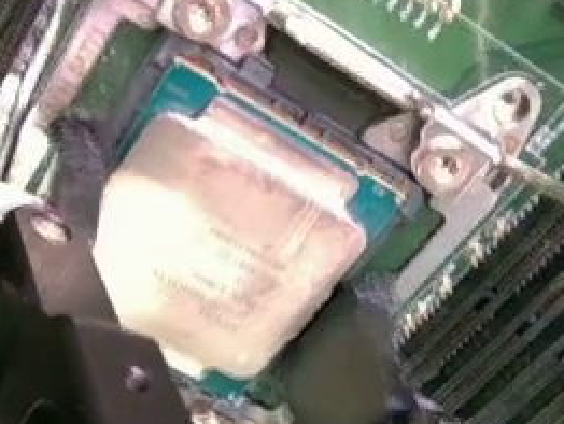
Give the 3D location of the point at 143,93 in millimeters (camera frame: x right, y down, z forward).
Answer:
(-22, -19, 137)

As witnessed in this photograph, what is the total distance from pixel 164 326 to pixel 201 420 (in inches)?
1.18

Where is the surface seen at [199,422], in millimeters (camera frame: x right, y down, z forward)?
(-16, 42, 166)

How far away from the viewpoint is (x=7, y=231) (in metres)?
0.104

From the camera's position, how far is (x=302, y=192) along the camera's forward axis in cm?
14.1

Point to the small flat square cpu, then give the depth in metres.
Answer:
(242, 224), 0.141 metres

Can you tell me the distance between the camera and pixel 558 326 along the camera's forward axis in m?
0.167

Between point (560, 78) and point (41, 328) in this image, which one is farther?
point (560, 78)

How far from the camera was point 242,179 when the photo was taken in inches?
5.46

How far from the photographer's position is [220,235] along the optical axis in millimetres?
141

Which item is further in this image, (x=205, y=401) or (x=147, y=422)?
(x=205, y=401)

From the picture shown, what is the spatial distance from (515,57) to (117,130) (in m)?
0.064

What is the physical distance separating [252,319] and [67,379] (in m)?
0.070

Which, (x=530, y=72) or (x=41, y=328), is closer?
(x=41, y=328)

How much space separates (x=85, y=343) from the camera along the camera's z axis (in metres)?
0.083

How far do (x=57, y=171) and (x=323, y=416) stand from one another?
57 mm

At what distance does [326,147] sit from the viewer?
142 mm

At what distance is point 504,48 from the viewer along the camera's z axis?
0.143 metres
